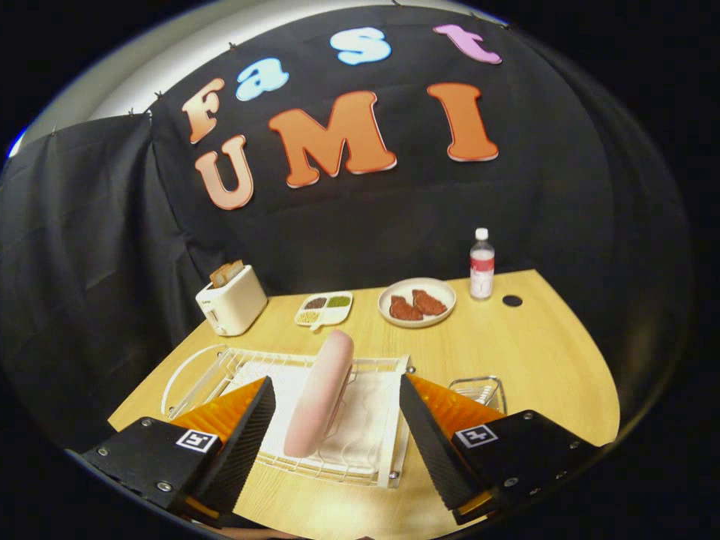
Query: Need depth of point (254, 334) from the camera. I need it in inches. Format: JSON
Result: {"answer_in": 23.8}
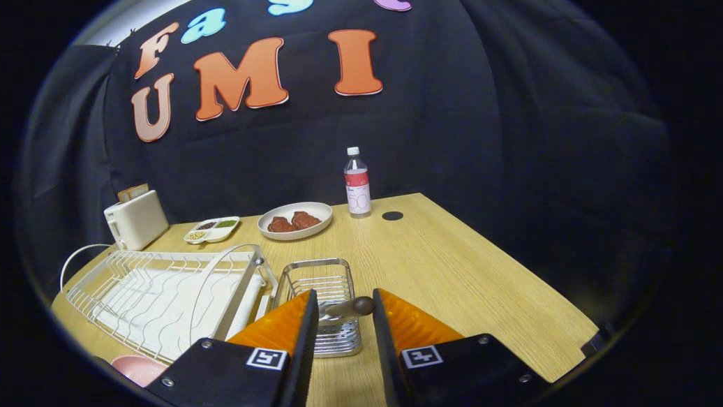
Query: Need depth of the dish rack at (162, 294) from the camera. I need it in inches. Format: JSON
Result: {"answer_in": 9.7}
